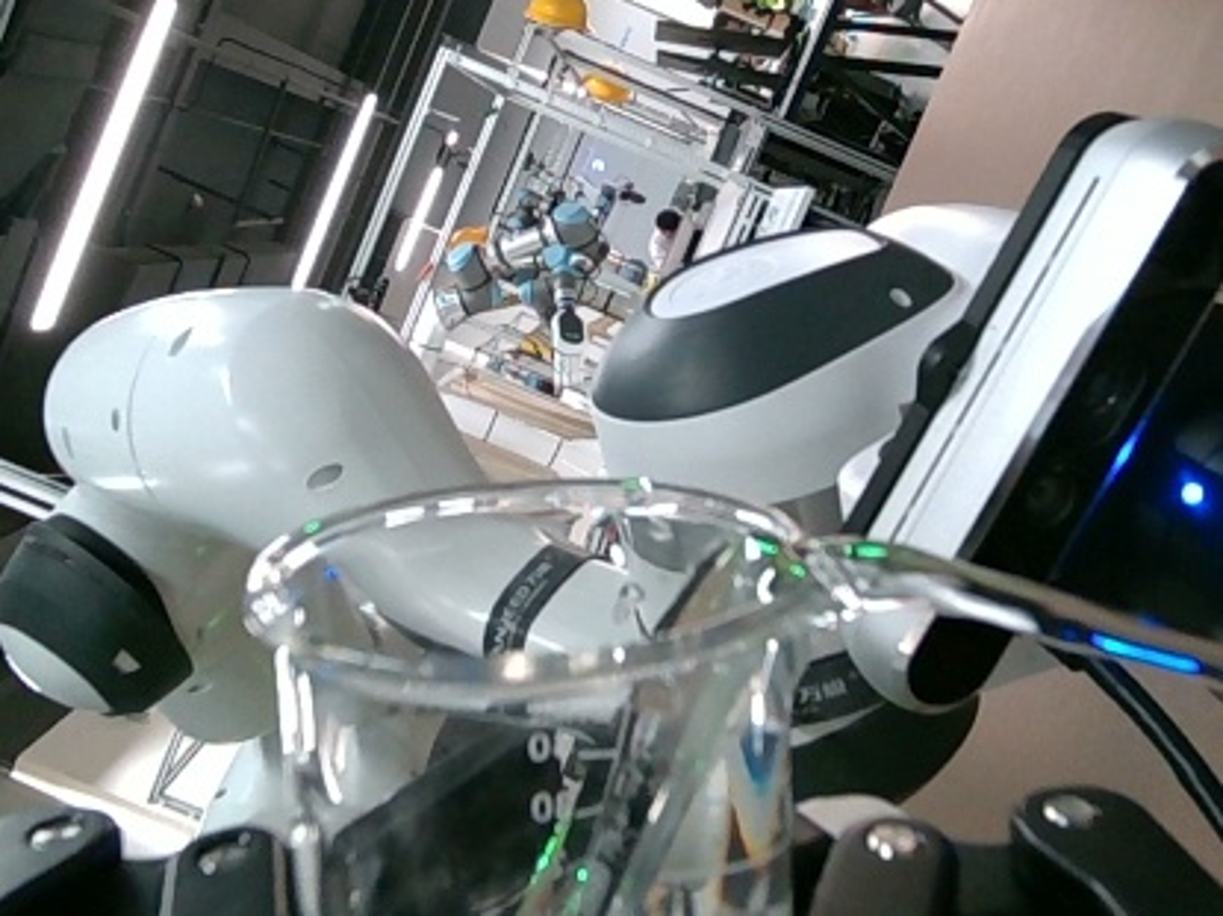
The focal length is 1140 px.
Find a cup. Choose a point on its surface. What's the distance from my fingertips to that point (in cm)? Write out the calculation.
Where the fingertips would meet: pixel (588, 731), depth: about 16.4 cm
Cup: pixel (534, 678), depth: about 11.0 cm
Ahead = object depth - fingertip depth = 11.0 - 16.4 = -5.4 cm
Right of the fingertips: about -0.2 cm
Down from the fingertips: about -2.5 cm
Distance = sqrt(ahead^2 + right^2 + down^2) = sqrt((-5.4)^2 + (-0.2)^2 + (-2.5)^2) = 6.0 cm
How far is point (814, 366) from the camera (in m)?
0.28
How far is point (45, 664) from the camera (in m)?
0.53
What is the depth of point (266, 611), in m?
0.12
